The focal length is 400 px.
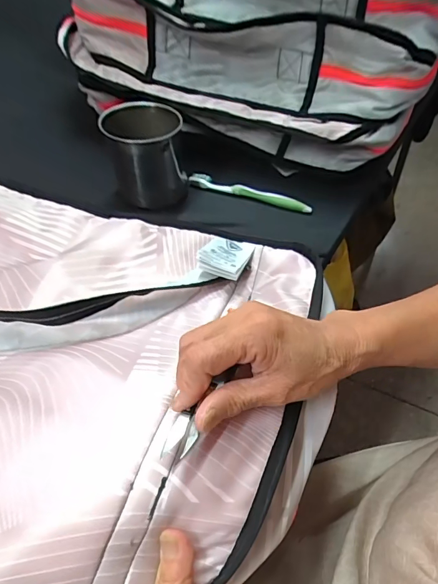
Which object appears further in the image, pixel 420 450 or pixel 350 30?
pixel 350 30

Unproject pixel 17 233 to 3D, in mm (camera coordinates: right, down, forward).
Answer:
(-200, -50, 463)

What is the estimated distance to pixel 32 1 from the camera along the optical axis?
1.033 metres

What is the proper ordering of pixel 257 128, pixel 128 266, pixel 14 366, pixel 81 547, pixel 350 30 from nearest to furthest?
pixel 81 547
pixel 14 366
pixel 128 266
pixel 350 30
pixel 257 128

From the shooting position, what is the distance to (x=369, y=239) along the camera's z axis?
1.126m

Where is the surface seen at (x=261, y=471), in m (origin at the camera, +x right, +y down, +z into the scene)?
(0.029, 0.124, 0.254)

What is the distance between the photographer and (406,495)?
0.316 meters

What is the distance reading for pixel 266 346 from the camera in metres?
0.241

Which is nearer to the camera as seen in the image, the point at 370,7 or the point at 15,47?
the point at 370,7

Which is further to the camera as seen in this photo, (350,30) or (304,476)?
(350,30)

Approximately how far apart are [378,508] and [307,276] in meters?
0.244

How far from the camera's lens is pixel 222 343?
24.0 centimetres

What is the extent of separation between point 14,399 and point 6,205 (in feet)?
0.810

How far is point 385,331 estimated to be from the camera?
280mm

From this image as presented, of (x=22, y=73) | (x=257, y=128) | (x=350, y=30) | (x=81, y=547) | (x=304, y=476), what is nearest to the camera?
(x=81, y=547)

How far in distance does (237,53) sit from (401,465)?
60.0cm

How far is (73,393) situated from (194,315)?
0.400 feet

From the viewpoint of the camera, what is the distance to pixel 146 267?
427mm

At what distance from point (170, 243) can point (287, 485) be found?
0.266 meters

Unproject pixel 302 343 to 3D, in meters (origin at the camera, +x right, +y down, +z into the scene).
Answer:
(0.054, 0.034, 0.251)

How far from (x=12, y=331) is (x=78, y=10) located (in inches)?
21.42

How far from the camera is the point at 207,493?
236mm

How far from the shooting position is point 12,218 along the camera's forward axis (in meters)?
0.470
